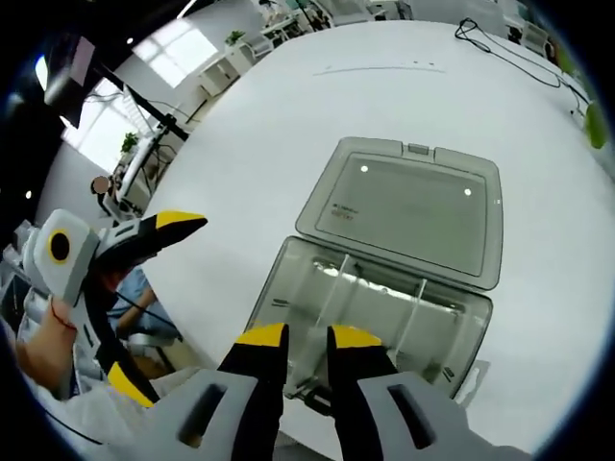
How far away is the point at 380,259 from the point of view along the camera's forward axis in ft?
0.414

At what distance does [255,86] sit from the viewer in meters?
0.479

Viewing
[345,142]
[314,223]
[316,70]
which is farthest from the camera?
[316,70]

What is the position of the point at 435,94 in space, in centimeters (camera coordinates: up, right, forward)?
(20.6, 18.7, 20.0)

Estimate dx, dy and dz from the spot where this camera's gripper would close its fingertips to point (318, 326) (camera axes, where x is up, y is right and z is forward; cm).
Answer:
(-1.8, 0.5, 4.1)

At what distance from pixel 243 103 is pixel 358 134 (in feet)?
1.308

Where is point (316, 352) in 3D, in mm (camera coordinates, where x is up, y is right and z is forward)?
(-103, 7, 157)

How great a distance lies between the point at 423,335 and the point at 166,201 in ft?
1.877

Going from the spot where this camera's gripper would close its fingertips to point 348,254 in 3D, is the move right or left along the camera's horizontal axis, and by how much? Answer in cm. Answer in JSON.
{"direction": "right", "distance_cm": 2.4}

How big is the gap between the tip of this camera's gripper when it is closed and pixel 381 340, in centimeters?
6.1

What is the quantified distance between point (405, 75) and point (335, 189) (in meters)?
0.282

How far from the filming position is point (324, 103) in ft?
0.943

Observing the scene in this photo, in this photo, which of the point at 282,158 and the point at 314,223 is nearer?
the point at 314,223

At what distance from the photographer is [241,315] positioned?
0.206 m

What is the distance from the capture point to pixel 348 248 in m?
0.139

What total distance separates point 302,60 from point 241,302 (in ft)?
2.065

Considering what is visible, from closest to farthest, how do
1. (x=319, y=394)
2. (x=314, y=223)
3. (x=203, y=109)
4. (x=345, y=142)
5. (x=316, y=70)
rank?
(x=319, y=394) < (x=314, y=223) < (x=345, y=142) < (x=316, y=70) < (x=203, y=109)

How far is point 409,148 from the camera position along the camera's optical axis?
0.519 feet

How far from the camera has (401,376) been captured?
53 millimetres

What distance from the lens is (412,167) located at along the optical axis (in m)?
0.159

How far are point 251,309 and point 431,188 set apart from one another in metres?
0.212

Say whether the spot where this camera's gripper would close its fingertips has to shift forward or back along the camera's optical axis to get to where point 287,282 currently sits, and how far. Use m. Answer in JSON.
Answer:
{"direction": "forward", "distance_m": 0.043}

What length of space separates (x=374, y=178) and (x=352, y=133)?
10.1 centimetres

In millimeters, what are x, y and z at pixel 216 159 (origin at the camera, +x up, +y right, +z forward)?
(154, -188, 367)

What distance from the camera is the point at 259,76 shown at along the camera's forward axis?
1.693ft

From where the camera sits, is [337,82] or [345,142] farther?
[337,82]
